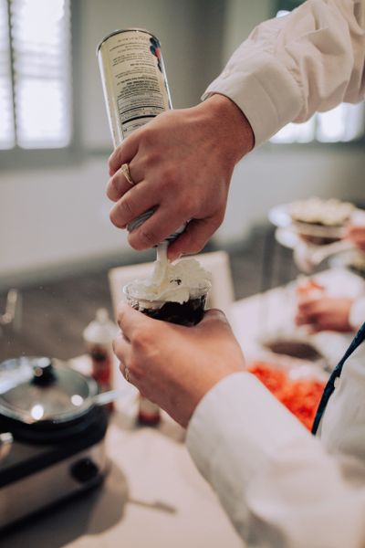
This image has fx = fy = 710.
1. The whipped cream can at pixel (133, 87) is how far from the camera?
0.686 m.
2. How far does the camera sit from the dessert in clear cup at pixel (172, 291)?
0.722 m.
3. i need the depth for the clear plastic cup at pixel (170, 307)
0.728 m.
4. What distance is the surface at (184, 233) from the camera at?
0.722 m.
